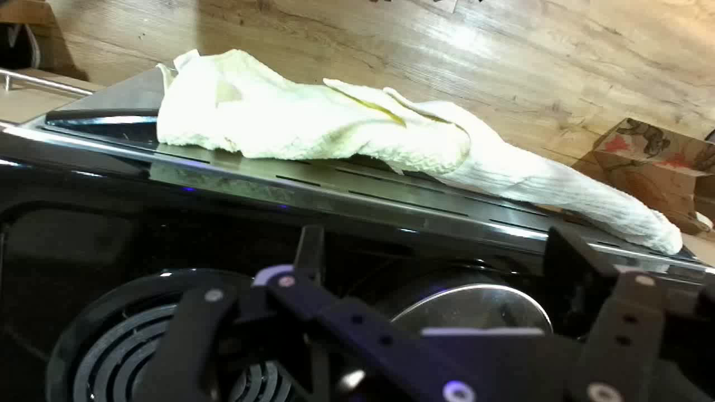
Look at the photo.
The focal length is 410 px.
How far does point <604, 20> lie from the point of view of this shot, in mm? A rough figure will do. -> roughly 1344mm
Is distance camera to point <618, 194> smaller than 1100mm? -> yes
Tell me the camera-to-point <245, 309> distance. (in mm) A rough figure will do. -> roughly 110mm
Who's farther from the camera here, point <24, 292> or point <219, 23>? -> point <219, 23>
